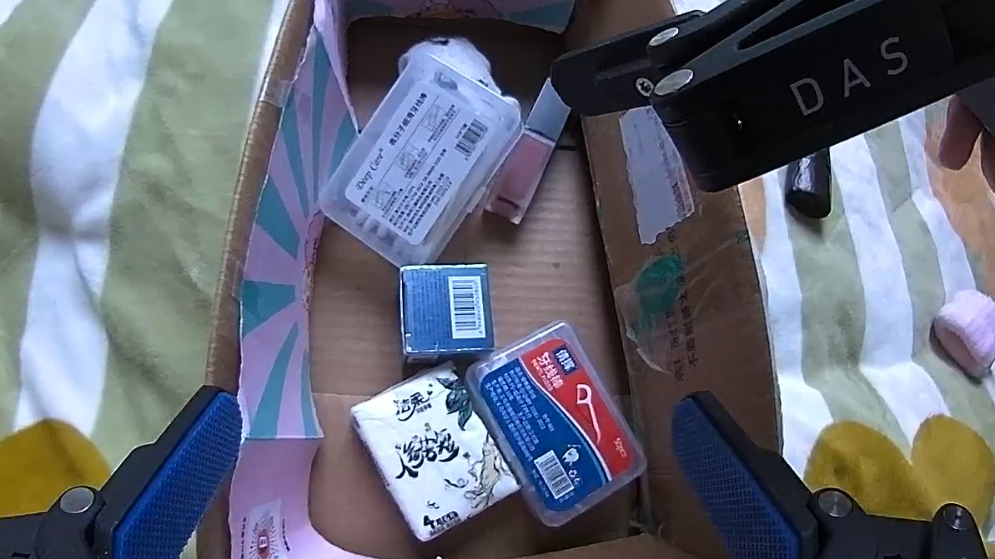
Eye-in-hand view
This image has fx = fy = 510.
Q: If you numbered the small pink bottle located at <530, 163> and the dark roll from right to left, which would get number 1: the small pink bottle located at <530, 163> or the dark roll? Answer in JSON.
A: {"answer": "the dark roll"}
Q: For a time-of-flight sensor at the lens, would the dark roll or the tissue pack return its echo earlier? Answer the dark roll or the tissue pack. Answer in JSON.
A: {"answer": "the tissue pack"}
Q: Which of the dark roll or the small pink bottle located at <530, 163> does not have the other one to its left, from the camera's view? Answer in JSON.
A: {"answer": "the small pink bottle"}
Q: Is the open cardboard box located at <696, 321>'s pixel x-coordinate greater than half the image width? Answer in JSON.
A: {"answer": "yes"}
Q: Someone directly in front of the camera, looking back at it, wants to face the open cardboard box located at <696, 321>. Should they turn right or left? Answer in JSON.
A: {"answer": "left"}
